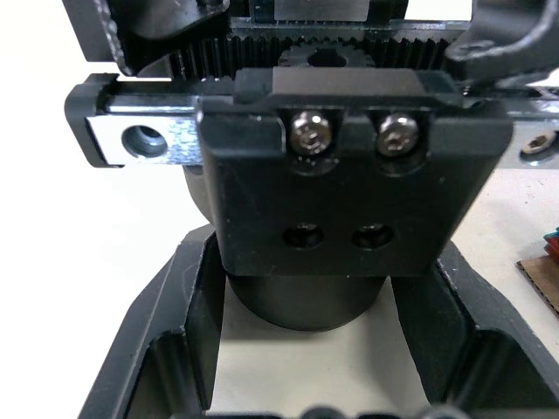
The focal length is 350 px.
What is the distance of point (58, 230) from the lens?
0.107 metres

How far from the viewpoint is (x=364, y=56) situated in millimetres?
53

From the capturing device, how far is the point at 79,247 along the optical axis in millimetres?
102

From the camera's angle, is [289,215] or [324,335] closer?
[289,215]

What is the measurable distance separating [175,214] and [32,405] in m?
0.059

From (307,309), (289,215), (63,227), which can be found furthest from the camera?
(63,227)

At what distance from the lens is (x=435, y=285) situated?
0.066 meters

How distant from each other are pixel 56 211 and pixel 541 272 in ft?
0.493

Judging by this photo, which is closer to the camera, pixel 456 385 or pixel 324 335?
pixel 456 385

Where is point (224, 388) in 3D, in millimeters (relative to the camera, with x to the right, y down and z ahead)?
(-13, 42, 79)

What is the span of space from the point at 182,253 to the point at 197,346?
18mm

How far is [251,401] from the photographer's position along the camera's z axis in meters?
0.077

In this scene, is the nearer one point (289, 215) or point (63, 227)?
point (289, 215)

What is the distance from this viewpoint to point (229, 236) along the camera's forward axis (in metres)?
0.053

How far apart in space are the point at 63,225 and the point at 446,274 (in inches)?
4.32

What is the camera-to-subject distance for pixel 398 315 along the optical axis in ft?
0.278

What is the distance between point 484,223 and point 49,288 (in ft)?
0.434

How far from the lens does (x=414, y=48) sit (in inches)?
2.38

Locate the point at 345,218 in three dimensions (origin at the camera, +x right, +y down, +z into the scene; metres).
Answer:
(0.010, 0.002, 0.051)

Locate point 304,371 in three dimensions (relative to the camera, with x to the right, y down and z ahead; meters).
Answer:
(0.006, 0.039, 0.081)

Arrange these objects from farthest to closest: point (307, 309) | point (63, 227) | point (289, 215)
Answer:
point (63, 227) > point (307, 309) > point (289, 215)

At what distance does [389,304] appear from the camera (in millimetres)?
93

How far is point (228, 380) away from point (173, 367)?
2.6 centimetres
